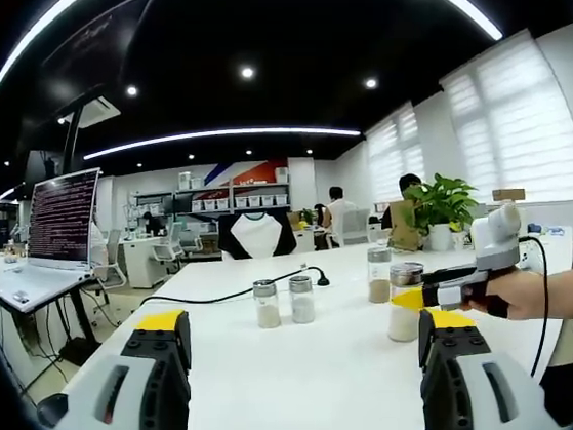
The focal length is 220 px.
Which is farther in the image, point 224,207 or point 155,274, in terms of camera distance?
point 224,207

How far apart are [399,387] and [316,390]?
10.0 centimetres

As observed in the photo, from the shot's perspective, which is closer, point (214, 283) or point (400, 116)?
point (214, 283)

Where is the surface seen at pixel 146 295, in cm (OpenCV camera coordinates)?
(-201.2, 110.0, 242.0)

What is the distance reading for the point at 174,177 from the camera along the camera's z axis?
16.311ft

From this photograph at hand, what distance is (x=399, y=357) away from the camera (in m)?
0.22

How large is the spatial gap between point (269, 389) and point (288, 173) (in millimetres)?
5229

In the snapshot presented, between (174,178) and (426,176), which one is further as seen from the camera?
(174,178)

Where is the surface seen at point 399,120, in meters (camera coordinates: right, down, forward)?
(1.837, -1.590, 2.984)

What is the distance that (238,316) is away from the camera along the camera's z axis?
432 millimetres

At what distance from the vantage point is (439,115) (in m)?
2.12

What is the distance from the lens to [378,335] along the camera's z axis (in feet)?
0.97

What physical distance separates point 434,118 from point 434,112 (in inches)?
3.64

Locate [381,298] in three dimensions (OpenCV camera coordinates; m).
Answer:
(0.210, 0.187, 0.423)

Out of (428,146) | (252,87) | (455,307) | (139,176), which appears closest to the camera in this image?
(455,307)

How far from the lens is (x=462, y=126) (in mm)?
1782

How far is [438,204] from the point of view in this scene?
744 millimetres

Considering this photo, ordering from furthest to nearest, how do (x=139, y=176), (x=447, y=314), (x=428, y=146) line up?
(x=139, y=176) → (x=428, y=146) → (x=447, y=314)

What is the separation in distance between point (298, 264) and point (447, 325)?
2.851ft

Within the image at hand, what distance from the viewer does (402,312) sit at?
0.25m

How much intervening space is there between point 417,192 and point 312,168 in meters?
4.66

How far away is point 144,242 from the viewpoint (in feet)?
8.94

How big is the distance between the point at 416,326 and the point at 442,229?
0.73 metres
